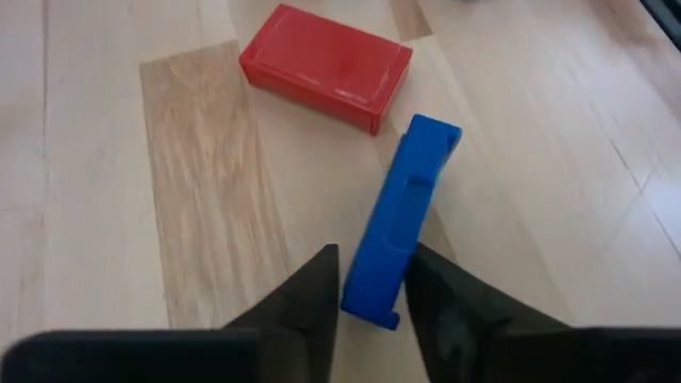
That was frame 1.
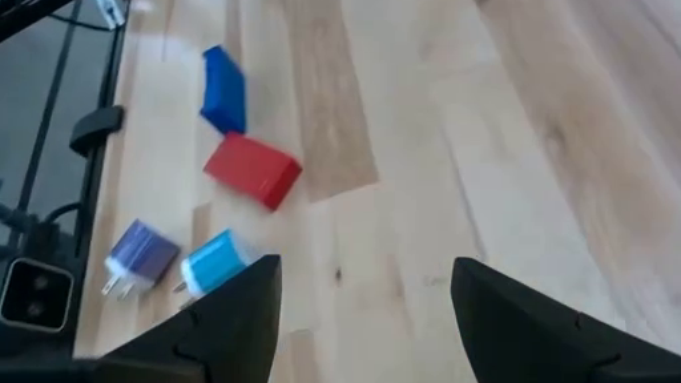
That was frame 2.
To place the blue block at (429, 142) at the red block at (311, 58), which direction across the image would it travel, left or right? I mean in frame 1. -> left
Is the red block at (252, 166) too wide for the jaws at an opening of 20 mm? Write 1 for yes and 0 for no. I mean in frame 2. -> 1
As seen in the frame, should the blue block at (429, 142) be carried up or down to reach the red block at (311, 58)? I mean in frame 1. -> up
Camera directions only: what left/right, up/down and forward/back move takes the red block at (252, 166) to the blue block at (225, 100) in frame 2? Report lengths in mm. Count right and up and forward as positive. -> (-23, +48, +23)
